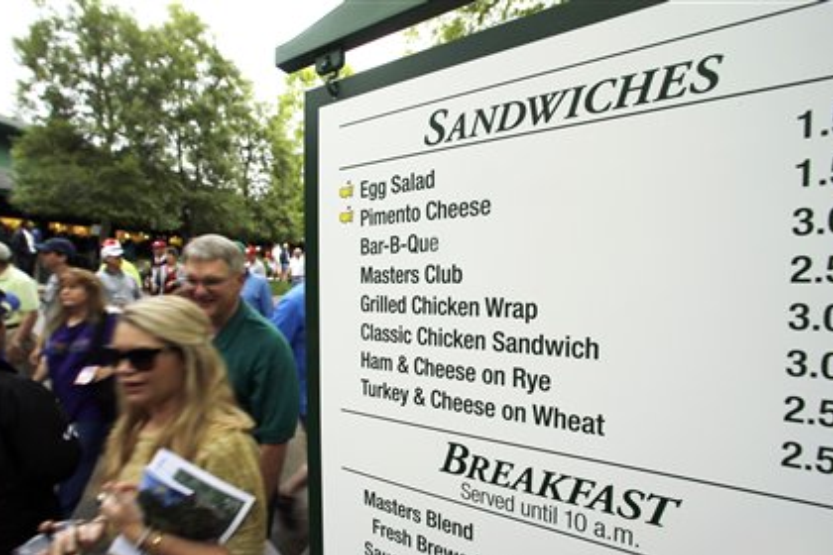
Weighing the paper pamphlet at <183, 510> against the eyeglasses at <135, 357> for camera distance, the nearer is the paper pamphlet.
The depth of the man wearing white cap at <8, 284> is 3.63 m.
